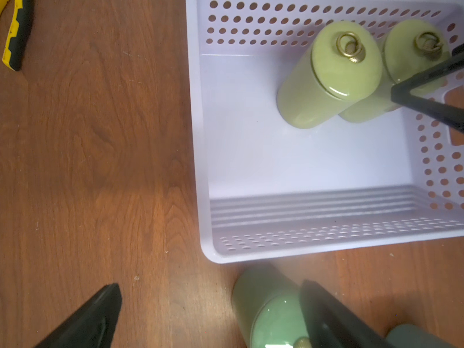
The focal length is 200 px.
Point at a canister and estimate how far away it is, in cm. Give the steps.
Position in the image: (335, 76)
Endpoints: (301, 57), (360, 100)
Size in the image = sqrt((360 - 301)^2 + (100 - 57)^2) = 73 px
Real size ≈ 7.3 cm
Depth = focal length * real size / size in the image = 200 * 7.3 / 73 = 20.0 cm
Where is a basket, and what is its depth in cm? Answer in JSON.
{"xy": [339, 185], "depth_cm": 27.8}
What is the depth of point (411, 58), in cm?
20.8
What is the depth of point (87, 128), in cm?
25.0
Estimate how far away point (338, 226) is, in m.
0.248
